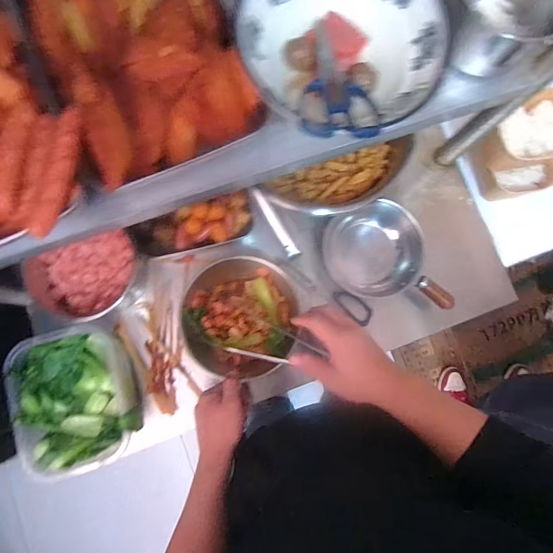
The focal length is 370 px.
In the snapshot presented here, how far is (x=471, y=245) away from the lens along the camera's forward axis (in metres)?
0.67

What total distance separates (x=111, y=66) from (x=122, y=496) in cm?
158.9

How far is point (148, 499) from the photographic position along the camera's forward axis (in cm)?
146.4

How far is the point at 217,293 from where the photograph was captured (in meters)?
0.61

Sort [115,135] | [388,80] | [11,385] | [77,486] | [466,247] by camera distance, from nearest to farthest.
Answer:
[115,135]
[388,80]
[11,385]
[466,247]
[77,486]

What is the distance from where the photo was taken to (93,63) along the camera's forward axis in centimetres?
35.9

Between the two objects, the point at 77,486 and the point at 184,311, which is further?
the point at 77,486

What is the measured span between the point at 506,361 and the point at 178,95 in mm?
1542

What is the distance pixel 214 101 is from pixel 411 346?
1231 millimetres

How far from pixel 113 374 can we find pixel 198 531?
0.754ft

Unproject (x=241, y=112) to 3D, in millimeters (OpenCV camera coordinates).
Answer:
(-37, -172, 393)

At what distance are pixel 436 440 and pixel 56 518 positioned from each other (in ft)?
5.08

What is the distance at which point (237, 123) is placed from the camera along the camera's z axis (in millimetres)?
396

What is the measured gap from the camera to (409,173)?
0.81 meters

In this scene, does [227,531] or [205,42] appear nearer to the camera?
[205,42]

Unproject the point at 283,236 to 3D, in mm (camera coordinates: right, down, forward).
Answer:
(12, -68, 627)

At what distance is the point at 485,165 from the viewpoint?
2.295ft

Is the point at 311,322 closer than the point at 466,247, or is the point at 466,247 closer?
the point at 311,322

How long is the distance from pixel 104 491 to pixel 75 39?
1.59m

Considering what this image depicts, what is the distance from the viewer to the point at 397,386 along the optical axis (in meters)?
0.42

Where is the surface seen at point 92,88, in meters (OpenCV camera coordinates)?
(-0.175, -0.179, 0.356)

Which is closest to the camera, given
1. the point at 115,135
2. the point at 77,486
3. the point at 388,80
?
the point at 115,135

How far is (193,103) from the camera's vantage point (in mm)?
378
